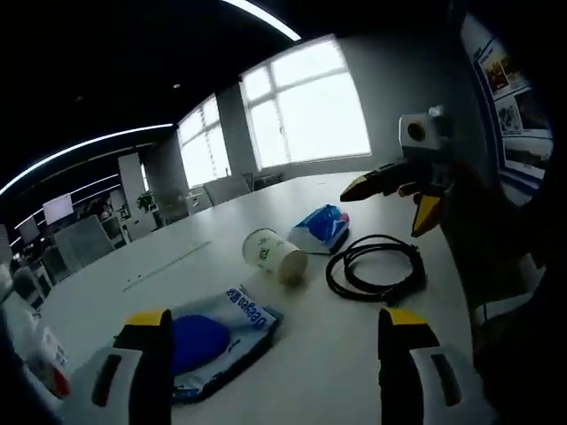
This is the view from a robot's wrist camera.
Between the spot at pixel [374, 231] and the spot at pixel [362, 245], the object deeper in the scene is the spot at pixel [374, 231].
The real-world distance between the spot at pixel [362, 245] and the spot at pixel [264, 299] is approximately 18.3 cm.
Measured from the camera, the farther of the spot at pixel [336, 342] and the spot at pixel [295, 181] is the spot at pixel [295, 181].
